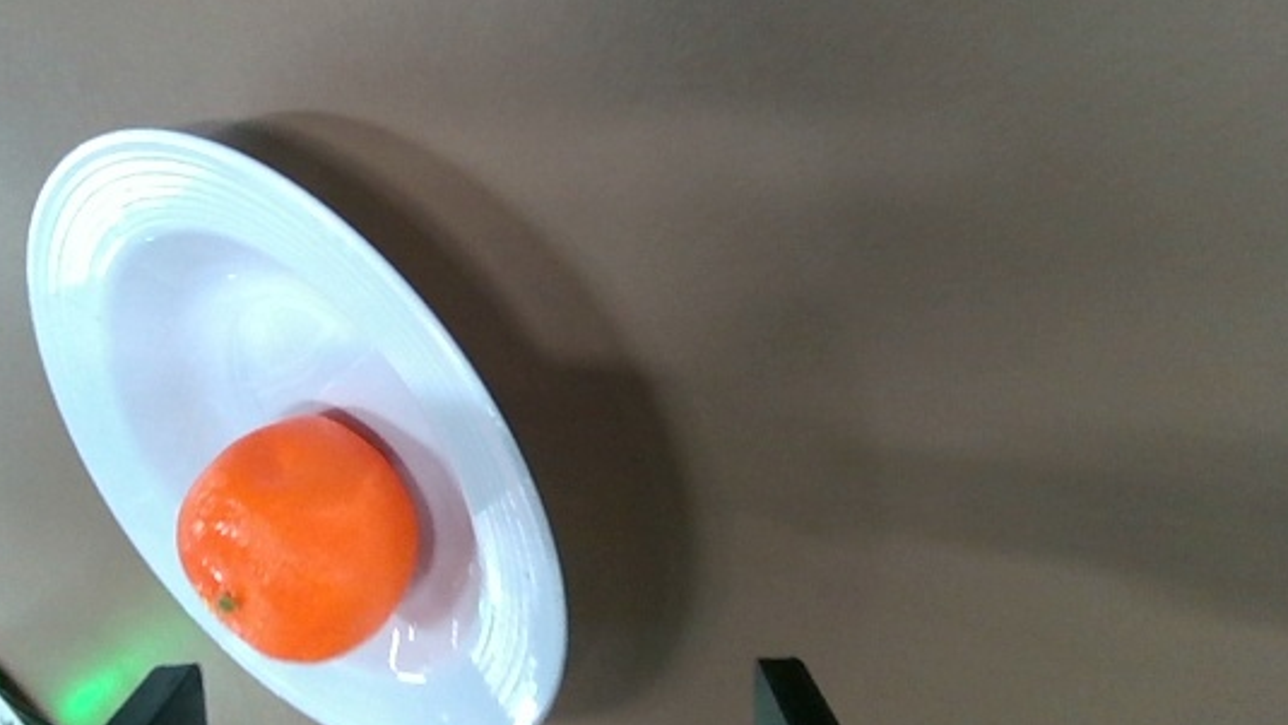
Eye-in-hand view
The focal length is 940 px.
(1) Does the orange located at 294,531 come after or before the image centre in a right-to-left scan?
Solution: after
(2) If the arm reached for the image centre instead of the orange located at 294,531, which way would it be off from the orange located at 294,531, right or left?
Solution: right
